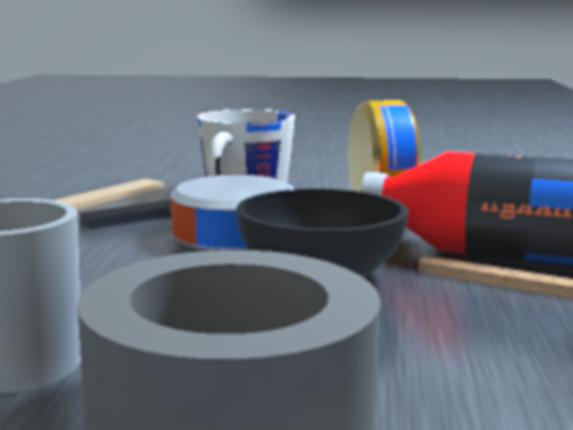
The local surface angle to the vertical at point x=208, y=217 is 1°.
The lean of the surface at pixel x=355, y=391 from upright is 0°.
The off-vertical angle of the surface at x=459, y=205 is 11°.
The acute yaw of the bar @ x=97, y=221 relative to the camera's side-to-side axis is 34°.
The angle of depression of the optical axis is 15°.
